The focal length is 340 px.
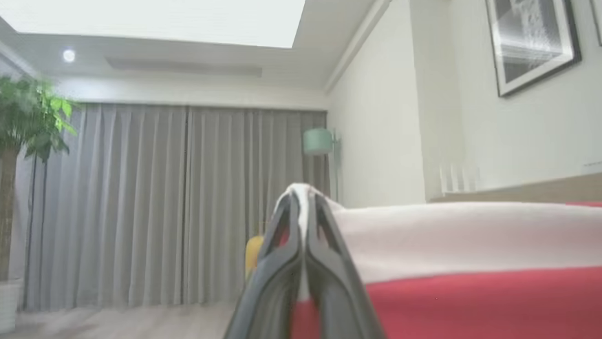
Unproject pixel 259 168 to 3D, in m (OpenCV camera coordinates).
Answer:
(-0.453, -0.011, 3.651)

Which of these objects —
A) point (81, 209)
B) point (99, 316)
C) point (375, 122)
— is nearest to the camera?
point (375, 122)

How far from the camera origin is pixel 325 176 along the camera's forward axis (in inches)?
149.04

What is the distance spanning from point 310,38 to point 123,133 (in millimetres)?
2120

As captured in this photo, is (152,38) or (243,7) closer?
(243,7)

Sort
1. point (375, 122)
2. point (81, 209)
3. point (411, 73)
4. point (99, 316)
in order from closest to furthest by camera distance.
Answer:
point (411, 73), point (375, 122), point (99, 316), point (81, 209)

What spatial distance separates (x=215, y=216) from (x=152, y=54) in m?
1.685

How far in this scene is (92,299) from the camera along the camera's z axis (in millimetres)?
3133

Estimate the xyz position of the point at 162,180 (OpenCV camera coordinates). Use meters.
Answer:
(-1.422, 0.109, 3.439)

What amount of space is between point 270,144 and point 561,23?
2.798 m

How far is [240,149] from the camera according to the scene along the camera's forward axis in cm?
364.9

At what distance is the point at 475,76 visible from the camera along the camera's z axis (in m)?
1.844

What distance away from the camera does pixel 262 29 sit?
282.5 centimetres

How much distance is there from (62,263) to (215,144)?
185.7 centimetres

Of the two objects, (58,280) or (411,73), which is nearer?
(411,73)

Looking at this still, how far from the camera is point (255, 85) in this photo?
376.0 centimetres

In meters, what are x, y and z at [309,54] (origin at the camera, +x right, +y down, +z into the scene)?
(0.079, -1.094, 3.216)

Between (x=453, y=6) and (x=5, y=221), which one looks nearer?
(x=453, y=6)

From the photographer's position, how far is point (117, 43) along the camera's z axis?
118.03 inches

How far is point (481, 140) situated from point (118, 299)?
3.363m

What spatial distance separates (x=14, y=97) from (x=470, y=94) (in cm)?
316.6

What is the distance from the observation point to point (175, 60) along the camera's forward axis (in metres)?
3.327

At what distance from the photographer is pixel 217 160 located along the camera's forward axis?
3.579 m
